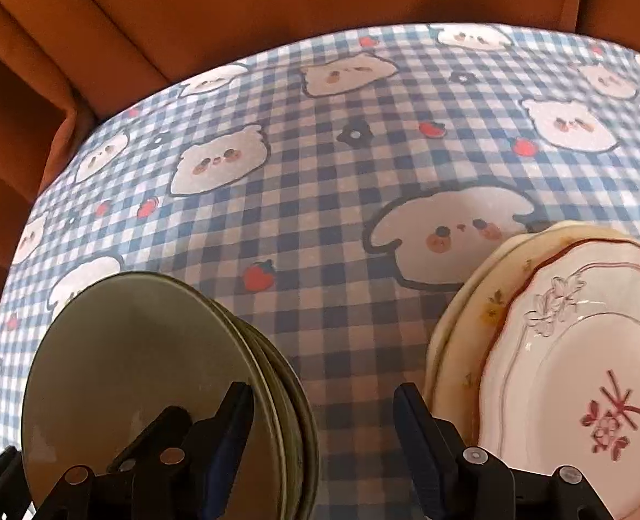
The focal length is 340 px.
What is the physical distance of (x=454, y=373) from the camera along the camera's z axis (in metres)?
0.127

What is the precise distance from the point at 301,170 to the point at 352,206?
0.057 m

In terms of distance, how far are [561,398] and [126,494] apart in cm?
17.7

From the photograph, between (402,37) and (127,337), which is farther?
(402,37)

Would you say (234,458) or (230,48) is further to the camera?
(230,48)

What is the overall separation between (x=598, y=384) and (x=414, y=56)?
0.353 metres

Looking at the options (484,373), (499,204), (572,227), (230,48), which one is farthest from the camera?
(230,48)

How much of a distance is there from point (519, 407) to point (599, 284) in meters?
0.079

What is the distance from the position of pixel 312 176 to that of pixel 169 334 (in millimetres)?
166

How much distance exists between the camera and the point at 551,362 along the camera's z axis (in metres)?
0.128

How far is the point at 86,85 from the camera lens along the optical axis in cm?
35.1

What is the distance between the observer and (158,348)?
0.432ft

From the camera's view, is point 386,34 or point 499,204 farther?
point 386,34

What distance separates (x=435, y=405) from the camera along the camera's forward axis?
0.123 metres

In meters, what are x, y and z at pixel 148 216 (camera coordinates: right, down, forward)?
(-0.158, -0.045, 0.282)

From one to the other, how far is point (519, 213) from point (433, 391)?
14.4 centimetres

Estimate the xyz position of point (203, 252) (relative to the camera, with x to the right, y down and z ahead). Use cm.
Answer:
(-8.7, -0.7, 24.2)

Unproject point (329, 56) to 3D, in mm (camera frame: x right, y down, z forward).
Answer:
(11, -244, 348)

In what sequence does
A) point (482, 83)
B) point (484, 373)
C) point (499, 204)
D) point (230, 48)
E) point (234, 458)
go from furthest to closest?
point (230, 48) > point (482, 83) > point (499, 204) > point (484, 373) > point (234, 458)

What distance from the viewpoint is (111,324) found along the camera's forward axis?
12.6 centimetres

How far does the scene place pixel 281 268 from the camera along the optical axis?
219 millimetres

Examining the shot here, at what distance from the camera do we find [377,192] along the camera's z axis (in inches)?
9.15

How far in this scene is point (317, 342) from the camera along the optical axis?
19.0 centimetres
